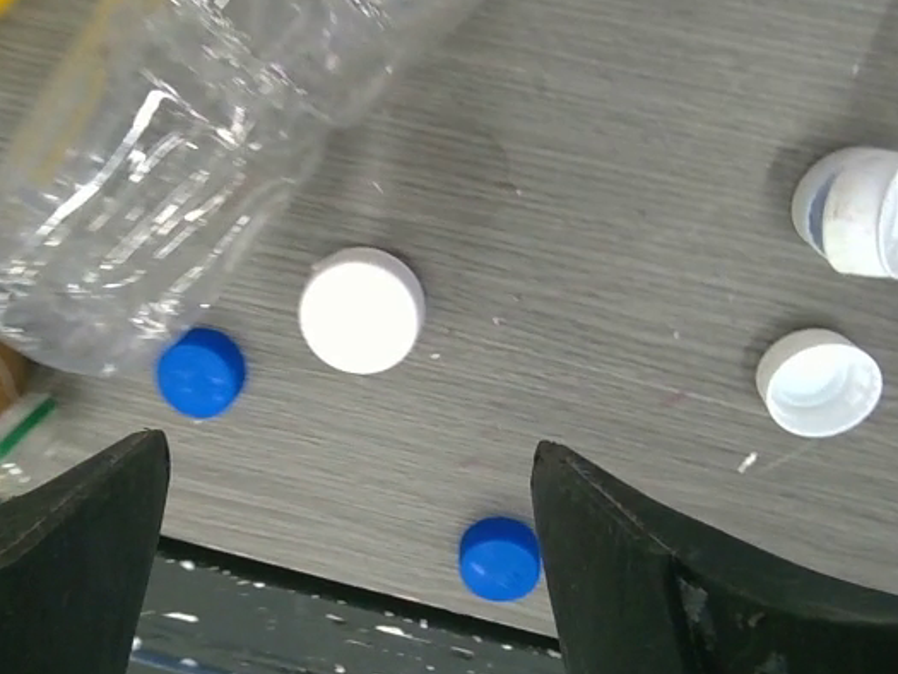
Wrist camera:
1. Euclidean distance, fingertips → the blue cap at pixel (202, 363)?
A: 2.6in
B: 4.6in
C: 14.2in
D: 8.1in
B: 4.6in
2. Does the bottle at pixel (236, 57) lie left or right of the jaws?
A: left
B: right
A: left
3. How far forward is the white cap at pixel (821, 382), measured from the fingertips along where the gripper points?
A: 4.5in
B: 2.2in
B: 2.2in
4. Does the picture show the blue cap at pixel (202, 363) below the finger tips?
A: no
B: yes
A: no
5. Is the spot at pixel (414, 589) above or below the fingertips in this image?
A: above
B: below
B: below
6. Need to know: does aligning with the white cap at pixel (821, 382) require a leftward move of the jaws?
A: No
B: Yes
A: No
